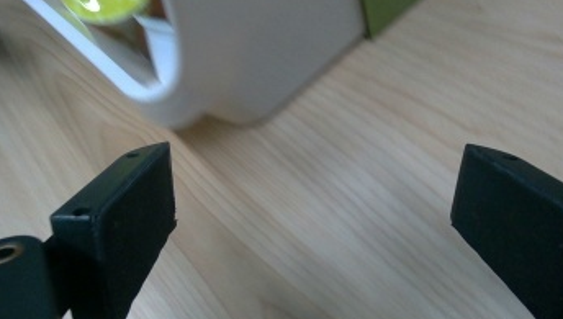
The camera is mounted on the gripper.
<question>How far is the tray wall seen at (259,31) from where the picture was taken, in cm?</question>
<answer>13.8 cm</answer>
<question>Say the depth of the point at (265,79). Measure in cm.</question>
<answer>16.1 cm</answer>
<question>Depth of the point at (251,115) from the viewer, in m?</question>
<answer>0.174 m</answer>
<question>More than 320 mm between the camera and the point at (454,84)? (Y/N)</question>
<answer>N</answer>
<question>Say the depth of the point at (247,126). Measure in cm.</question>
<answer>18.5 cm</answer>
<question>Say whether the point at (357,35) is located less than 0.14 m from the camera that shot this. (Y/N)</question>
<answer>N</answer>
